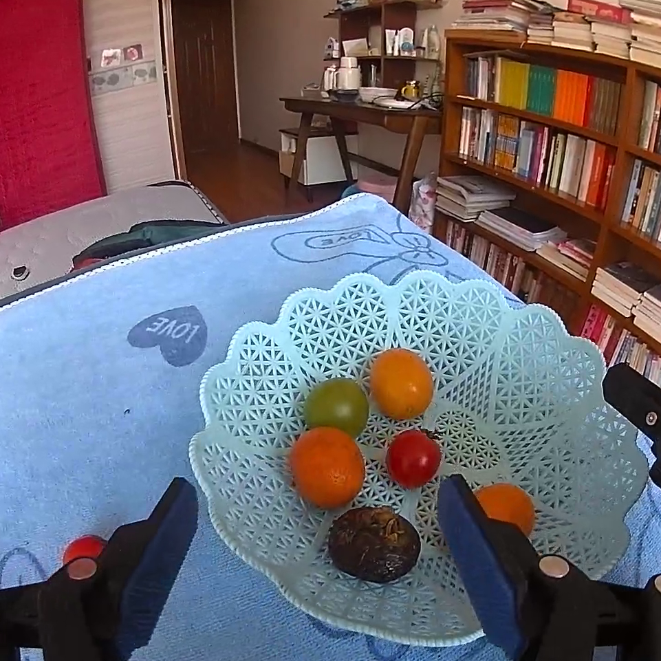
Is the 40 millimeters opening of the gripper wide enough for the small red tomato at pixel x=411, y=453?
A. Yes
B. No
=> A. Yes
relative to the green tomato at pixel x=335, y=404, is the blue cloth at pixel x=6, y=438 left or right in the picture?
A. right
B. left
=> B. left
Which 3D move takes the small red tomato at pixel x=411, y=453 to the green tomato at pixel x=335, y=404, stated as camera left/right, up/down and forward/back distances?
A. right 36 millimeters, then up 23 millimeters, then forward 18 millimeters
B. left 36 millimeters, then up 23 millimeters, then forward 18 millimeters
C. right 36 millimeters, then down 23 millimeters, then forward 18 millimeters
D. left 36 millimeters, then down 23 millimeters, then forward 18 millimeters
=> B. left 36 millimeters, then up 23 millimeters, then forward 18 millimeters
